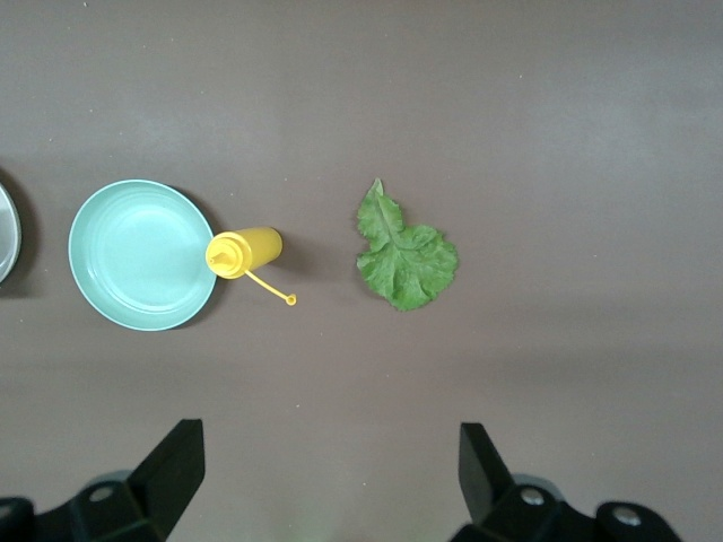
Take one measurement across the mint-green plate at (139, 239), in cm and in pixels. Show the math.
True size ~ 19.7 cm
Opposite edges: (142, 180), (142, 330)
Apparent size = 330 - 180 = 150 px
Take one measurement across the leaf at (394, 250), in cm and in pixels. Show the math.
True size ~ 14.1 cm
Opposite edges: (358, 219), (440, 291)
Apparent size = sqrt((440 - 358)**2 + (291 - 219)**2) = 109 px
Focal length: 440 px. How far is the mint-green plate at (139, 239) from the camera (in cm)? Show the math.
Distance = focal length * true size / apparent size = 440 * 19.7 / 150 = 57.8 cm
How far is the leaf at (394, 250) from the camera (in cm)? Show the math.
Distance = focal length * true size / apparent size = 440 * 14.1 / 109 = 56.9 cm
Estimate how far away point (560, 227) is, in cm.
55.6
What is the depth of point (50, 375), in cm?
62.5
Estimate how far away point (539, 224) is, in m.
0.56
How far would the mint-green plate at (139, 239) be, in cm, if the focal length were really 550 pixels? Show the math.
Distance = focal length * true size / apparent size = 550 * 19.7 / 150 = 72.2 cm
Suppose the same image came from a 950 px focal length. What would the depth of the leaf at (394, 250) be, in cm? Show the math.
Distance = focal length * true size / apparent size = 950 * 14.1 / 109 = 122.9 cm
